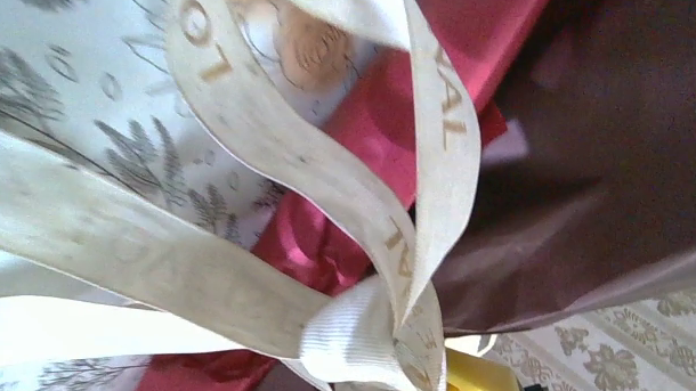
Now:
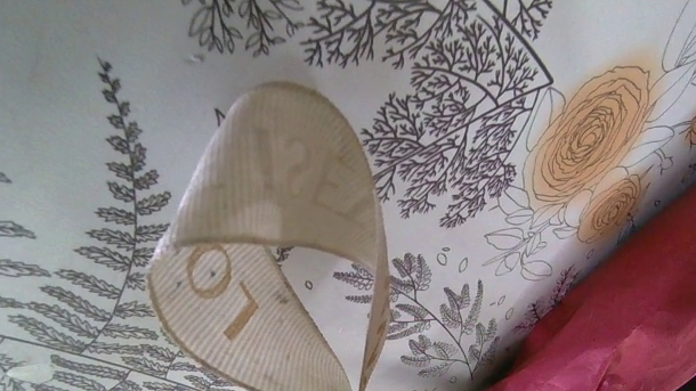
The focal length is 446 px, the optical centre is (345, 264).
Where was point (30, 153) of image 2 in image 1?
out of view
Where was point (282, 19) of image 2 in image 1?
out of view
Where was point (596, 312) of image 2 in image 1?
hidden
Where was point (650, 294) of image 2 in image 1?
[357, 125]
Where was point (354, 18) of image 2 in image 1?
out of view
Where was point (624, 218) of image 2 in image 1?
[342, 62]
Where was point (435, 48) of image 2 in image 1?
out of view
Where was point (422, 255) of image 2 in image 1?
[20, 54]
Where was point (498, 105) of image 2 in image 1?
out of view
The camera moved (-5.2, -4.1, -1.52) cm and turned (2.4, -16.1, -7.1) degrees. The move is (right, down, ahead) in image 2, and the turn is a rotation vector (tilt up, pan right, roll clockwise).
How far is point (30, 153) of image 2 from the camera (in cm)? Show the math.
Same point in image 1: out of view, so can't triangulate
Depth ~ 6.1 cm
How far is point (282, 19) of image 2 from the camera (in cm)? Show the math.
Same point in image 1: out of view, so can't triangulate
Depth ~ 6.4 cm
